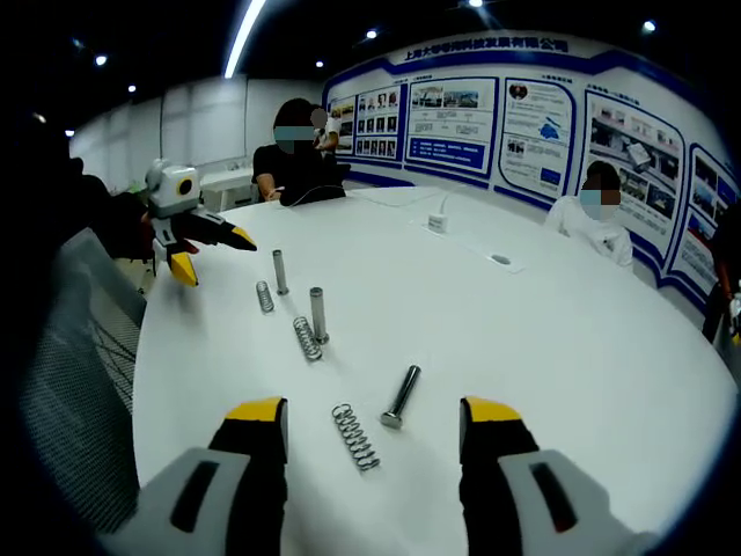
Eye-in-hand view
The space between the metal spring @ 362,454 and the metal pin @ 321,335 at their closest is 0.072 m.
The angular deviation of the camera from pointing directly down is 60°.
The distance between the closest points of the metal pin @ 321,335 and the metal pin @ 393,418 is 0.085 m.
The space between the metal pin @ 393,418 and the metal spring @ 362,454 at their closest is 0.015 m.
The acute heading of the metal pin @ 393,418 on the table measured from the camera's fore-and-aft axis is 20°.
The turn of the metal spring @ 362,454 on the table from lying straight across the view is 65°.
